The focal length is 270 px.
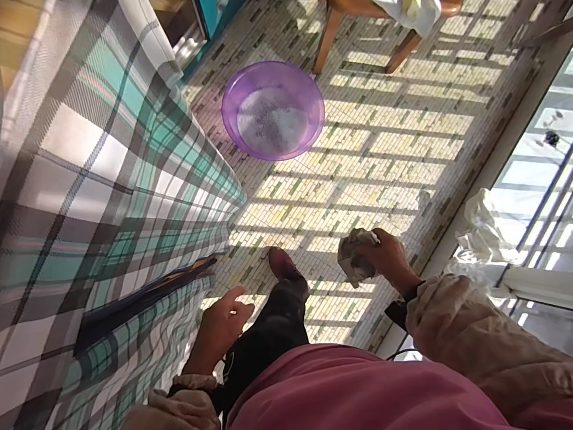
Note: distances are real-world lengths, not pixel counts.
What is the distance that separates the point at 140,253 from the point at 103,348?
12.6 centimetres

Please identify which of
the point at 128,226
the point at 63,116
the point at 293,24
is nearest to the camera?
the point at 63,116

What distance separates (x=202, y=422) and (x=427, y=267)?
3.714 ft

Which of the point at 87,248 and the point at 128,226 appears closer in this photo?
the point at 87,248

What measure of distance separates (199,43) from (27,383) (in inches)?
49.77

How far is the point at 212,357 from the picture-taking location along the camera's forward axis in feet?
1.16

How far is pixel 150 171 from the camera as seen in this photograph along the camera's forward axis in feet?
1.16

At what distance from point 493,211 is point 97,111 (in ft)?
4.43

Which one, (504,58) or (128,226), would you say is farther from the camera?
(504,58)

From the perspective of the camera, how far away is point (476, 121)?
130.6 centimetres

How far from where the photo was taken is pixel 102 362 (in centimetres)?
34.0

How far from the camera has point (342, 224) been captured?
1197 mm

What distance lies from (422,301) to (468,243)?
0.90 meters

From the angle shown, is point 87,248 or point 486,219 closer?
point 87,248

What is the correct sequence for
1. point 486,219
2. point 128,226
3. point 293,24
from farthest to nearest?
point 293,24 > point 486,219 > point 128,226

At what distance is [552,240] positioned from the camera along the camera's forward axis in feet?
3.62

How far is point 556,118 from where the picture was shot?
3.917 ft

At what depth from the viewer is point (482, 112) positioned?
1.31m

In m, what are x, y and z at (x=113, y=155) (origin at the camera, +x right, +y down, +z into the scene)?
(-0.147, -0.051, 0.232)

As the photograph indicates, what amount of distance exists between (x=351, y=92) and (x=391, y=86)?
0.642ft

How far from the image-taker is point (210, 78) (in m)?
1.20

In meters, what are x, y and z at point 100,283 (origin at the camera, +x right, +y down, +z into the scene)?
(-0.220, 0.080, 0.324)

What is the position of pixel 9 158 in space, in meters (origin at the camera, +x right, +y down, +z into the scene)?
(-0.169, -0.034, 0.167)
